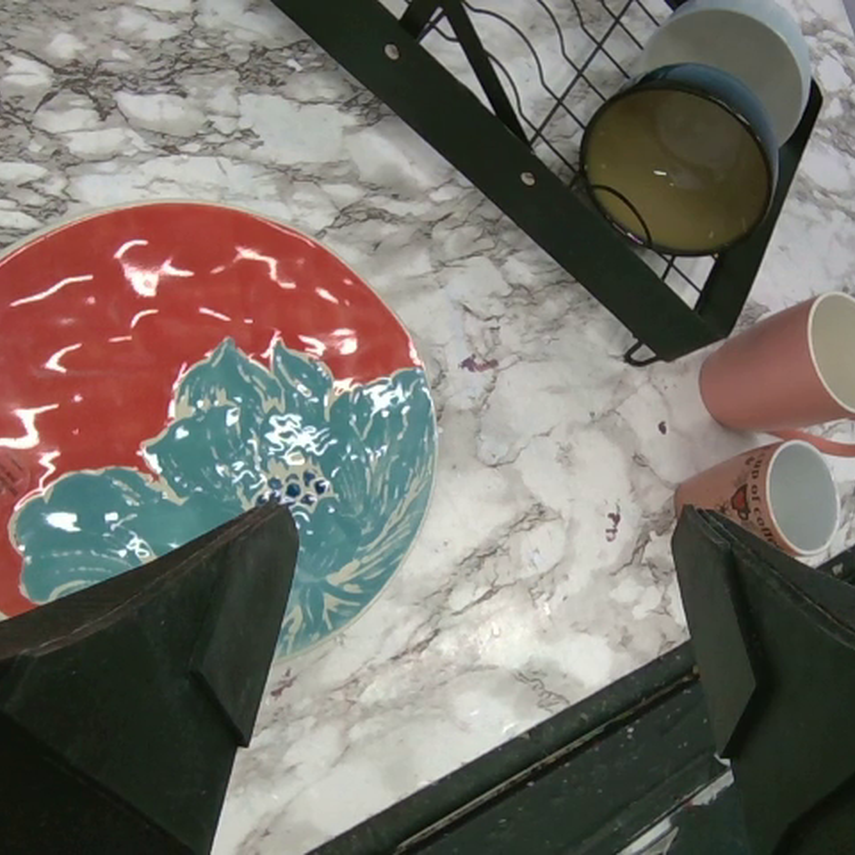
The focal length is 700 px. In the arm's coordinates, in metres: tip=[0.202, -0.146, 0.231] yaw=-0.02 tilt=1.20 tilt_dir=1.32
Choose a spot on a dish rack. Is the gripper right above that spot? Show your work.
Dish rack: pixel (542, 61)
Where the gripper would land: (264, 579)
Gap right in the picture: about 0.147 m
Gap up in the picture: about 0.351 m
Picture right, in the arm's axes = (cos(yaw), sin(yaw)) = (cos(-0.02), sin(-0.02)) = (1.000, -0.020)
Picture up, in the arm's axes = (-sin(yaw), cos(yaw)) = (0.020, 1.000)
Move = gap right * picture right + gap up * picture up = 0.147 * (1.000, -0.020) + 0.351 * (0.020, 1.000) = (0.154, 0.348) m
Target = tip + move = (0.202, -0.146) + (0.154, 0.348) = (0.356, 0.202) m
Length of the move = sqrt(0.154^2 + 0.348^2) = 0.381 m
Lined up (within 0.02 m)? 0.381 >= 0.02, so no
